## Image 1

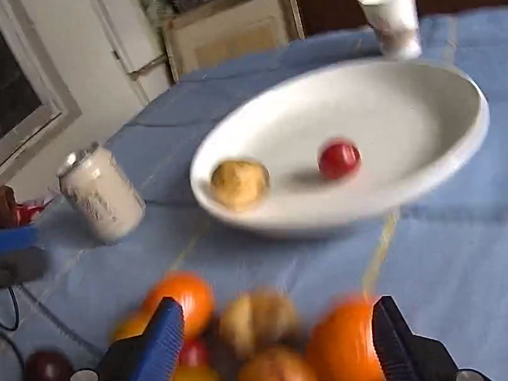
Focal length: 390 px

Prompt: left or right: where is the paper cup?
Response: right

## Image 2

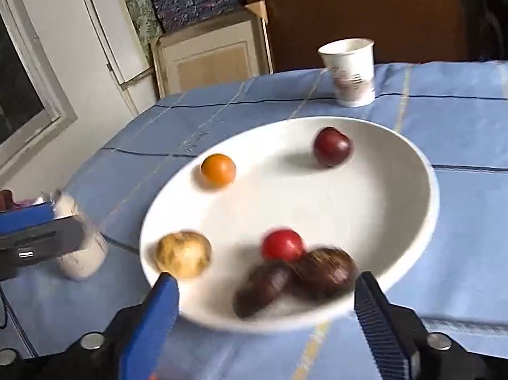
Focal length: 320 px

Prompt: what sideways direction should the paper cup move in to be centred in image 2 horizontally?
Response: left

